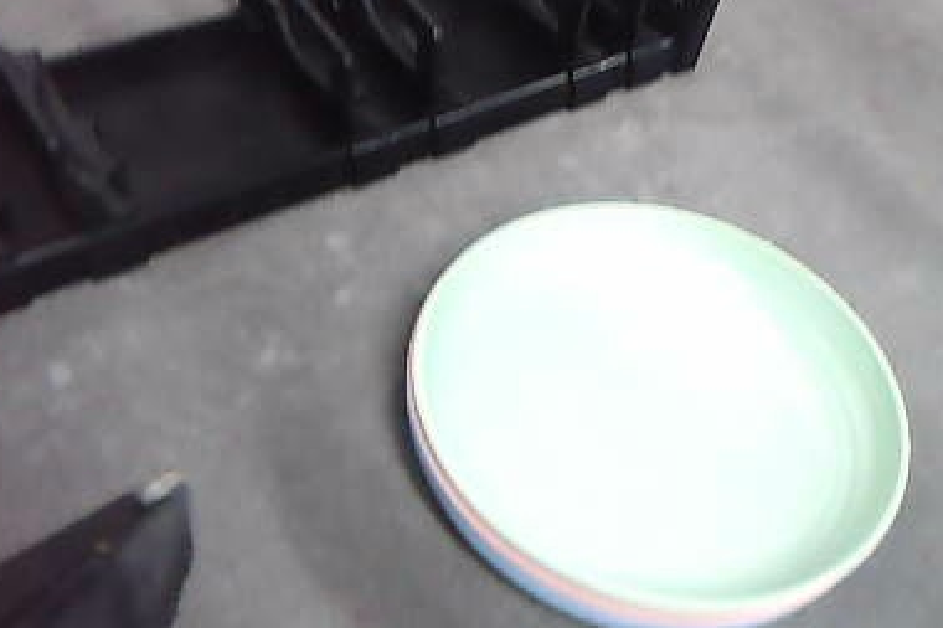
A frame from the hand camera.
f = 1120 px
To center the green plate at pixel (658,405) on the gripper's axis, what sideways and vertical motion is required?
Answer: 1.7 cm right; 16.9 cm down
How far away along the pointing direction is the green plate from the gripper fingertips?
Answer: Roughly 32.4 cm
